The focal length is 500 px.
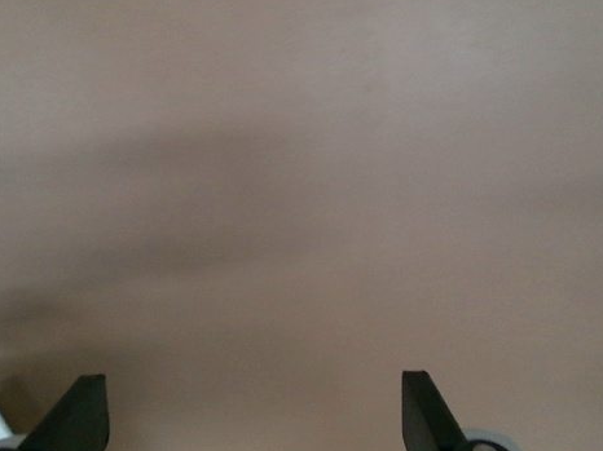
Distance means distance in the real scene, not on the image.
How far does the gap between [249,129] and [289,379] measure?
261 millimetres

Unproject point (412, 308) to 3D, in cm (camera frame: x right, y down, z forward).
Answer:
(11.1, 8.3, 51.4)

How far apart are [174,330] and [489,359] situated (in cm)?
32.7

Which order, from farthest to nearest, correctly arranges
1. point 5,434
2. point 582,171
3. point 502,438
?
1. point 502,438
2. point 582,171
3. point 5,434

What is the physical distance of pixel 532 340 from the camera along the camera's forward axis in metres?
0.525

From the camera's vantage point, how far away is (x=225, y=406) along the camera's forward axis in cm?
53.7

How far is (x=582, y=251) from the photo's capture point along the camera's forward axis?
503 mm

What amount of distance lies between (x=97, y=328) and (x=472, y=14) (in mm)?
474

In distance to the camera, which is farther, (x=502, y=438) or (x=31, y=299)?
(x=502, y=438)

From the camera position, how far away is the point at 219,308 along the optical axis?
0.510 meters

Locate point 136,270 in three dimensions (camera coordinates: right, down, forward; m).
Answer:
(-0.165, 0.045, 0.498)

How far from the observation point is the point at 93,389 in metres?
0.140

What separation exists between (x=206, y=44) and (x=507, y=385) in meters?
0.459

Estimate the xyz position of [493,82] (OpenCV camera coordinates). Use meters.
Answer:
(0.178, -0.133, 0.460)

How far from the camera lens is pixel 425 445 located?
0.127 metres

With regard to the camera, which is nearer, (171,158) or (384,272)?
(171,158)

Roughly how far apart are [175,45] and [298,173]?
0.164m

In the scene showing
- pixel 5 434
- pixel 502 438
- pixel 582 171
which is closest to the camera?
pixel 5 434

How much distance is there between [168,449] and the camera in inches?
21.60

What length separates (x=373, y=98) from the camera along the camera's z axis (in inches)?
18.18

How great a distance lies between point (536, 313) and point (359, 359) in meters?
0.186

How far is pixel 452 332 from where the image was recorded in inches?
20.53

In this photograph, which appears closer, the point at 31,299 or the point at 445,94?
the point at 445,94
